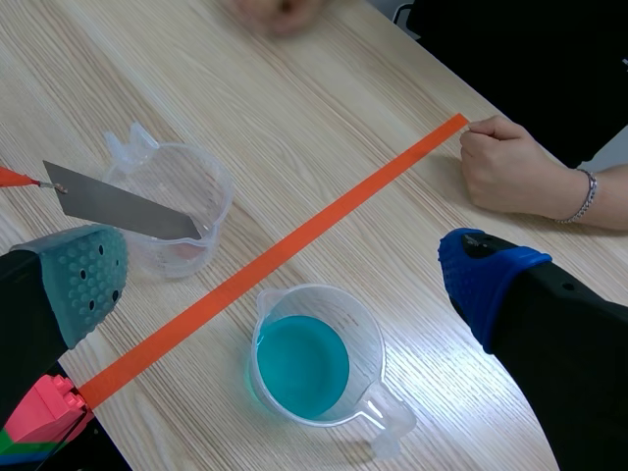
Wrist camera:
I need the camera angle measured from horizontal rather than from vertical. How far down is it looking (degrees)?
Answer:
62°
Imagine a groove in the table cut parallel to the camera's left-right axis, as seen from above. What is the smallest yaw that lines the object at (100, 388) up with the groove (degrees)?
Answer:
43°
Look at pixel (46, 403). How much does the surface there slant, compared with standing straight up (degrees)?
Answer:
50°
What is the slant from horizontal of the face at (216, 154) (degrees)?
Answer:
0°
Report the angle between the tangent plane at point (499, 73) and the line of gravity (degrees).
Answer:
4°
